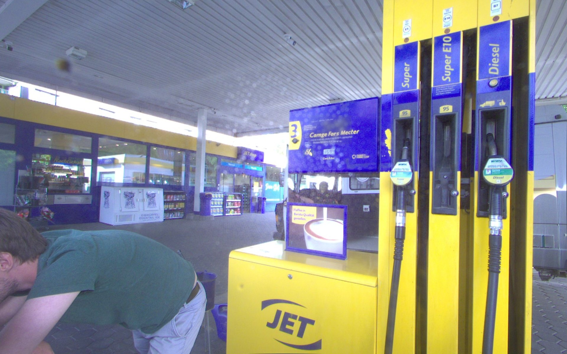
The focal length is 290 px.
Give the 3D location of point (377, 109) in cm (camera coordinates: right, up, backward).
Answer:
(39, 30, -123)

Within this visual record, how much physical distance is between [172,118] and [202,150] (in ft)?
9.45

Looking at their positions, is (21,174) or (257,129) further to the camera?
(257,129)

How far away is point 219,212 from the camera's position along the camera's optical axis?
1393cm

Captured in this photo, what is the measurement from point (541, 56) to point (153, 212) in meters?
11.1

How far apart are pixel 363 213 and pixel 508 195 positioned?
429 cm

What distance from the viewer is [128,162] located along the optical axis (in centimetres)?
1520

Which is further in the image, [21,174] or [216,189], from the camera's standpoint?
[216,189]

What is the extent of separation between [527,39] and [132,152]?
1612cm

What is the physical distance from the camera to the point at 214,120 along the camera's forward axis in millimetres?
14497

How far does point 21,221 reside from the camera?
285 inches

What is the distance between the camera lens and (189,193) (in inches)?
511

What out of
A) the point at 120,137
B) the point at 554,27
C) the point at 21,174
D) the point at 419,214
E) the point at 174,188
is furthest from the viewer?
the point at 174,188

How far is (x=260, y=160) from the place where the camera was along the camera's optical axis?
16.7 meters

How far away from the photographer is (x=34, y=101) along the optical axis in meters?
8.30

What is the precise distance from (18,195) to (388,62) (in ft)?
31.1

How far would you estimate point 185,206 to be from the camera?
12161 millimetres

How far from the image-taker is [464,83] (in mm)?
1195

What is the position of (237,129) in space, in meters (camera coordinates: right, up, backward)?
(-2.66, 2.90, -16.64)

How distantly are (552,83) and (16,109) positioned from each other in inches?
430

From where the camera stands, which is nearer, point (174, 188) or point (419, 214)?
point (419, 214)

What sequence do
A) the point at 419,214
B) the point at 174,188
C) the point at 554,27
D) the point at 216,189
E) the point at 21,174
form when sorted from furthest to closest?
1. the point at 216,189
2. the point at 174,188
3. the point at 21,174
4. the point at 419,214
5. the point at 554,27

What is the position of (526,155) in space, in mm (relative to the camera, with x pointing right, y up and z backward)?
(996, 106, -1191)
